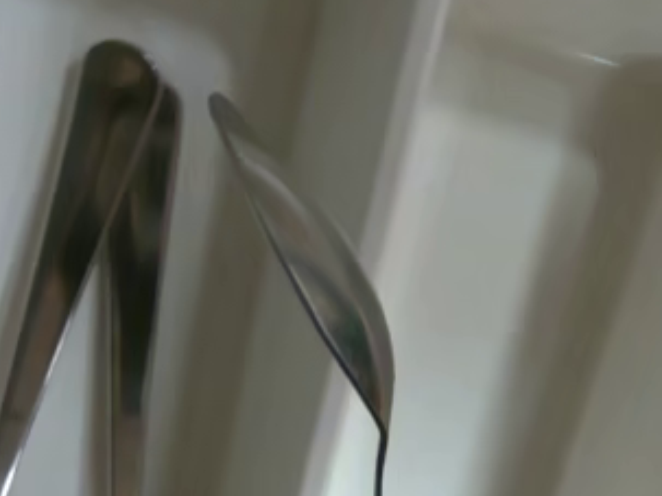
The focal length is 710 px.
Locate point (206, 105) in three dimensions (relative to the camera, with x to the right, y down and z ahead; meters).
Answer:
(-0.029, -0.033, 0.175)

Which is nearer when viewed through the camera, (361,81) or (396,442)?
(361,81)

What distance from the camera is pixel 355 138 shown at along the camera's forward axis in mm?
159

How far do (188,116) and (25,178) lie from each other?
4.1 cm

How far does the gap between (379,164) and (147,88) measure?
2.33 inches

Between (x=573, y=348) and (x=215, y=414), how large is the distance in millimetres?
102

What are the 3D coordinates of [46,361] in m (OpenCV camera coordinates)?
(-0.070, 0.028, 0.179)

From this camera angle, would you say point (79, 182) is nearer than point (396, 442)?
Yes

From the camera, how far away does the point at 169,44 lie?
0.563 ft

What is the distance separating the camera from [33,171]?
17.3cm

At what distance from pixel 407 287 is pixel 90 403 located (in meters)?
0.087

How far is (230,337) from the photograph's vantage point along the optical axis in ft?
0.611

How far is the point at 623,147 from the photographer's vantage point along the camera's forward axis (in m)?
0.190

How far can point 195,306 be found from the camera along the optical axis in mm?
183

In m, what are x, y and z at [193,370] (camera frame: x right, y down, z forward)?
(-0.036, 0.032, 0.186)

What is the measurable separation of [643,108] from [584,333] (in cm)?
6.4

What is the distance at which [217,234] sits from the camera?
0.592ft

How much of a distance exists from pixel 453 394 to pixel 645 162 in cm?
8.3

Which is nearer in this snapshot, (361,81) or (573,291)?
(361,81)

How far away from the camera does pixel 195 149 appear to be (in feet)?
0.578

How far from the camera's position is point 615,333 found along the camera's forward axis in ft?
0.642
